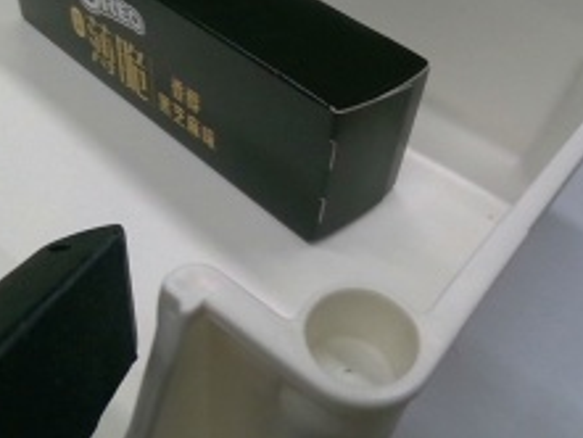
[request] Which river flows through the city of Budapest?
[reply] The Danube flows through Budapest.
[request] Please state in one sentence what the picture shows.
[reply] The picture shows a dark carton with gold Chinese lettering resting inside a white plastic container.
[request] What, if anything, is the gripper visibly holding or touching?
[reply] Nothing visible
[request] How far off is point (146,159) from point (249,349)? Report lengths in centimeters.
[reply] 15.2 centimeters
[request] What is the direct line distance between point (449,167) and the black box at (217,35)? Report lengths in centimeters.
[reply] 11.3 centimeters
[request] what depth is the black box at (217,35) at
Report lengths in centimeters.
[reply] 17.7 centimeters
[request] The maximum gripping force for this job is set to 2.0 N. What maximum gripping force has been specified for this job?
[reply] 2.0 N
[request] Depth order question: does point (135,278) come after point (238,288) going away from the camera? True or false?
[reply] True
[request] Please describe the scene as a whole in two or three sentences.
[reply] A long, dark carton with gold Chinese characters and a partly visible Oreo logo lies in a white plastic container. In the foreground, the container's rim includes a round, cup-like recess. A dark, angular object enters the view at the lower left.
